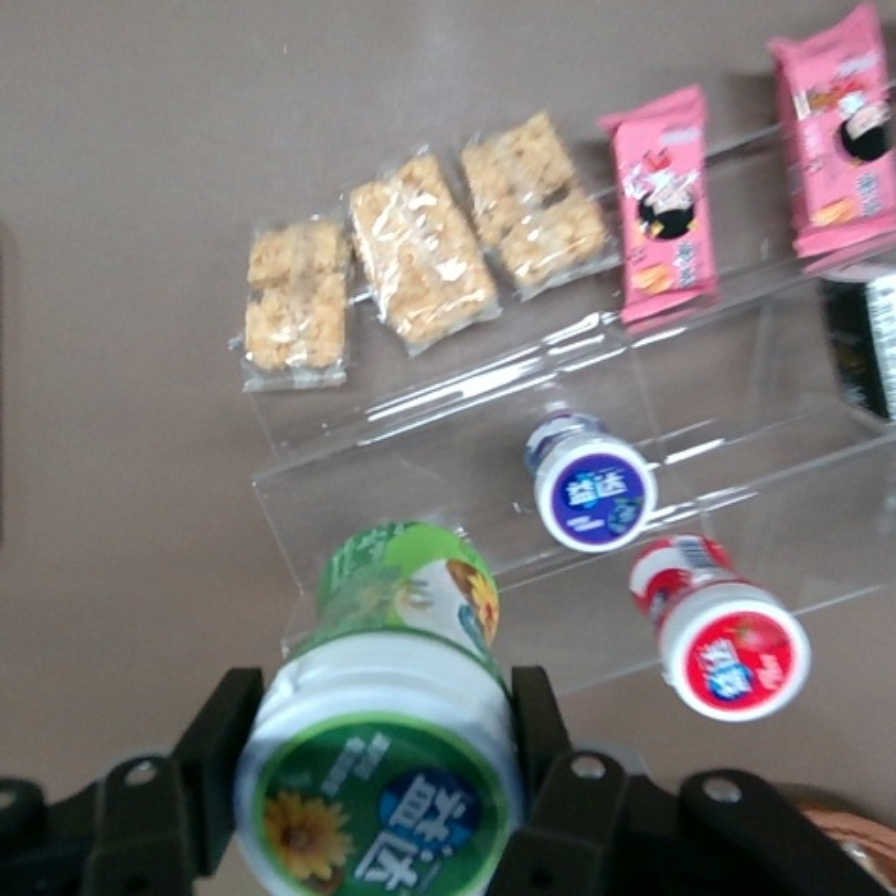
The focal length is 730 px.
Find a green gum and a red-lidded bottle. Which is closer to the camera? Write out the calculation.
Green gum: pixel (386, 736), depth: about 12.4 cm
Red-lidded bottle: pixel (727, 640), depth: about 28.8 cm
Depths: 12.4 < 28.8
Answer: green gum
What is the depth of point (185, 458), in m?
0.52
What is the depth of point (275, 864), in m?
0.13
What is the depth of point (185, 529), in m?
0.53
